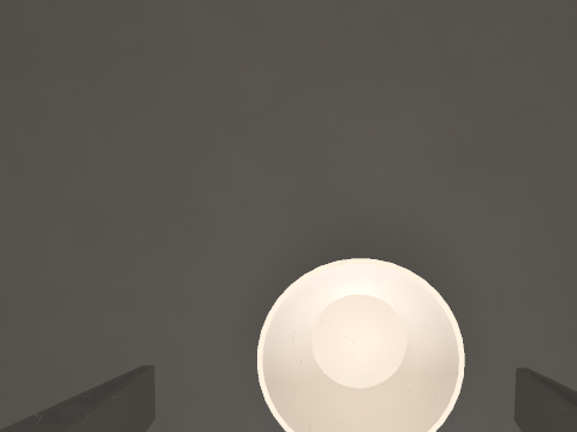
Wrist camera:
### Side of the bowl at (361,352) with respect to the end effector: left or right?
right

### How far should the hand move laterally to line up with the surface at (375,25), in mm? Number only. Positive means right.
+23

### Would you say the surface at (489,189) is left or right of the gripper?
right

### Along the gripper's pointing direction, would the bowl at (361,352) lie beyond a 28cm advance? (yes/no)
No.

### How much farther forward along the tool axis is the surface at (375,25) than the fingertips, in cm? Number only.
13.8

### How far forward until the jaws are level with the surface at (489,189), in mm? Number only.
133

